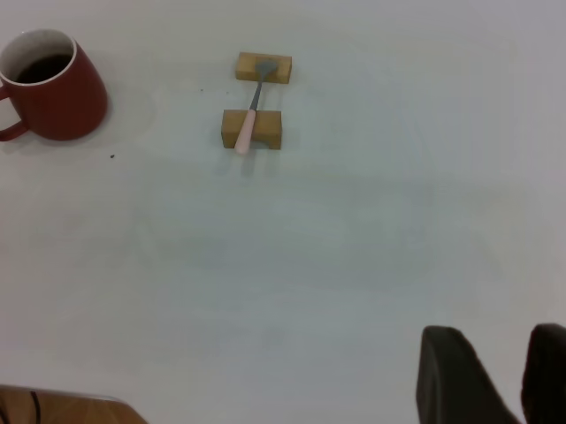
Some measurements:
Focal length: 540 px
Let me know the depth of the spoon. [cm] Roughly is fine. Write can't see it for anything that's not in the picture. about 55 centimeters
What's the camera depth reading for the surface at (380,113), in cm? Roughly is fine. about 59 centimeters
